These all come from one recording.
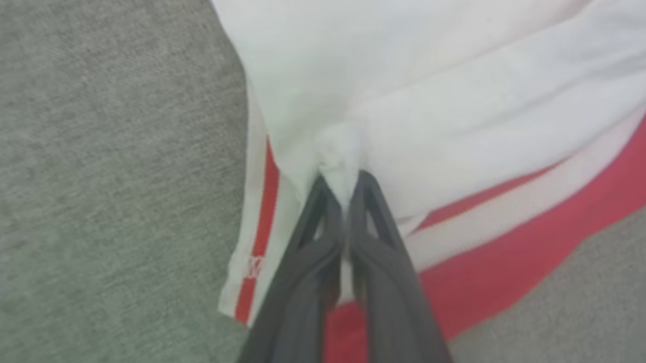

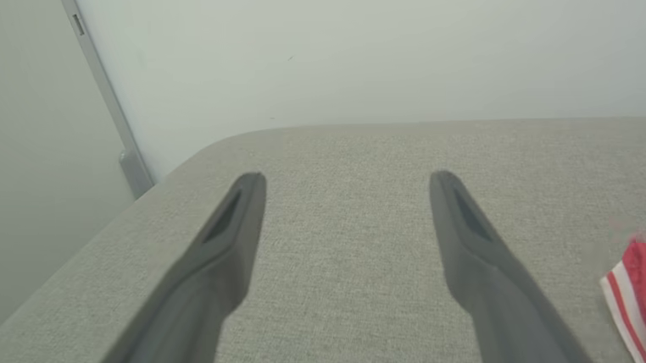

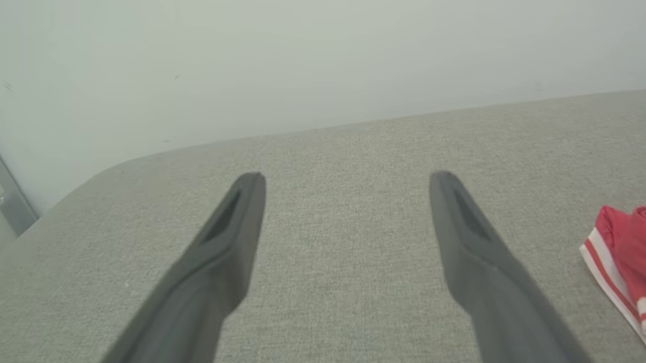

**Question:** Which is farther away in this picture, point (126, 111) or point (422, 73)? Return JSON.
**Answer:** {"value": "point (126, 111)"}

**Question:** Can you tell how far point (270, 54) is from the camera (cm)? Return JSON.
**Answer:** {"value_cm": 66.6}

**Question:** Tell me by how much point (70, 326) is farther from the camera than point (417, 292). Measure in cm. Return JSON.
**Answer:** {"value_cm": 5.1}

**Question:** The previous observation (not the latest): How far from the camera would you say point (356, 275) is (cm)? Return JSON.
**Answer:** {"value_cm": 28.9}

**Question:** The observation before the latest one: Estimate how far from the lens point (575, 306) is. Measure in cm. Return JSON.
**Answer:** {"value_cm": 22.8}

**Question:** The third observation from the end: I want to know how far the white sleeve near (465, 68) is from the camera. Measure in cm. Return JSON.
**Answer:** {"value_cm": 11.0}

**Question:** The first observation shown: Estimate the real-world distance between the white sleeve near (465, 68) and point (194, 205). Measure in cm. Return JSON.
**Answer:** {"value_cm": 8.2}

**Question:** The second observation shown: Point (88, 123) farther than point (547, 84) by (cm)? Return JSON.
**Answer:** {"value_cm": 25.2}

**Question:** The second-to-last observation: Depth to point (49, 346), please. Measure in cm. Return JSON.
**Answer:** {"value_cm": 31.1}

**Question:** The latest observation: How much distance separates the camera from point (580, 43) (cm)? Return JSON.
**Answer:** {"value_cm": 59.2}

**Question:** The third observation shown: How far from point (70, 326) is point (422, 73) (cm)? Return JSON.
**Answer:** {"value_cm": 55.5}

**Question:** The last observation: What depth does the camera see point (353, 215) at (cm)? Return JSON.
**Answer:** {"value_cm": 33.1}

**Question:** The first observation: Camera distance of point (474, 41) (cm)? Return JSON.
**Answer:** {"value_cm": 11.3}

